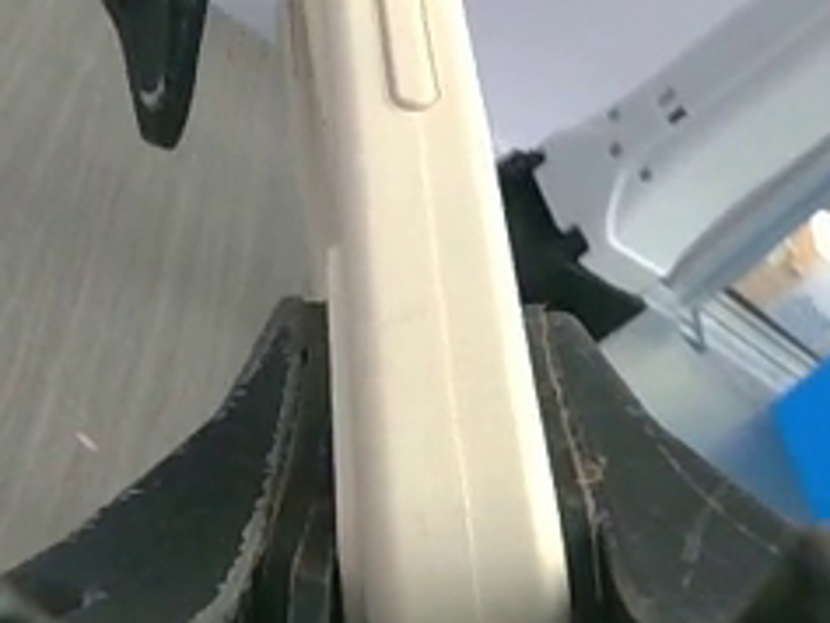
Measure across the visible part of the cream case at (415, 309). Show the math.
Physical span ≈ 1.3 cm
Edge pixels: (327, 318), (515, 300)
Apparent span = sqrt((515 - 327)^2 + (318 - 300)^2) = 189 px
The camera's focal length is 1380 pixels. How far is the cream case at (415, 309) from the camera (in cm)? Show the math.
Distance from the camera = focal length * physical span / apparent span = 1380 * 1.3 / 189 = 9.5 cm
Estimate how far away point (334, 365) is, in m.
0.092
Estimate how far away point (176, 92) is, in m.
0.218
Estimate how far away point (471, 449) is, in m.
0.085
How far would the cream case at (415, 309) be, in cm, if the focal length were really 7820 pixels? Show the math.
Distance from the camera = focal length * physical span / apparent span = 7820 * 1.3 / 189 = 53.8 cm
